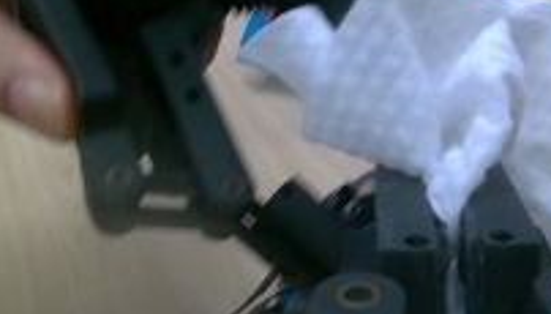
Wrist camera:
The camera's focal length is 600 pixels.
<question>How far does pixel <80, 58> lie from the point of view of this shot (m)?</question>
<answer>0.130m</answer>
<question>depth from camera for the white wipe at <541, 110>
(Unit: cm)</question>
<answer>9.4cm</answer>
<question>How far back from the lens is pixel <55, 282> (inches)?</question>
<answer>13.8in</answer>
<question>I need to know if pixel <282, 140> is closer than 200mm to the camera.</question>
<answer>No</answer>
